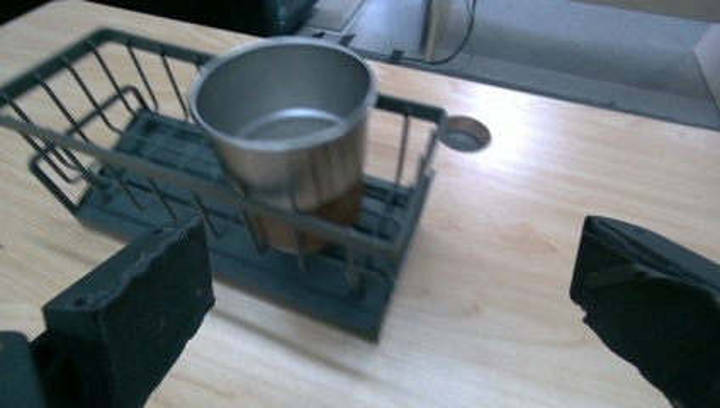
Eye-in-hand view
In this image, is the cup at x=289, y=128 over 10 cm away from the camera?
yes
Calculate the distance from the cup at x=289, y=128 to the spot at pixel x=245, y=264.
9.3 cm
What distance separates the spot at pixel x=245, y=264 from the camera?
23.3 cm
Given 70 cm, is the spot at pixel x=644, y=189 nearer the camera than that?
yes
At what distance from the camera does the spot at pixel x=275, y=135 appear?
19.2 cm
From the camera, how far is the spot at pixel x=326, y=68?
18.7 cm
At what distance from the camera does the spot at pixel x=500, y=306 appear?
23.4 cm
